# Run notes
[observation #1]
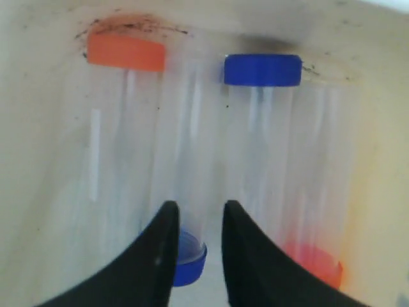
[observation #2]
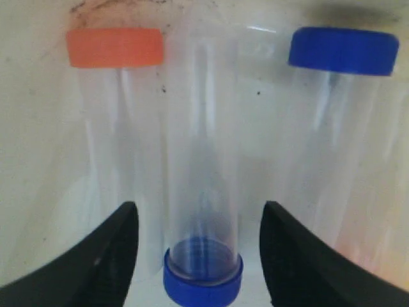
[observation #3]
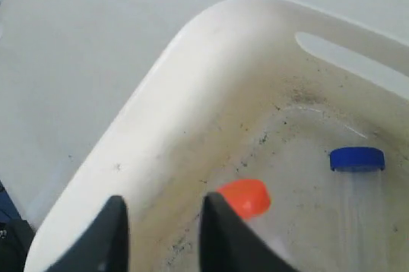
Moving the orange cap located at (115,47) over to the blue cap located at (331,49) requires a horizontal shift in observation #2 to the right.
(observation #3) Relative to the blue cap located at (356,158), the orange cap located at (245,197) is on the left in the image.
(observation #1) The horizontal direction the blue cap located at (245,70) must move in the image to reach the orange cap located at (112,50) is left.
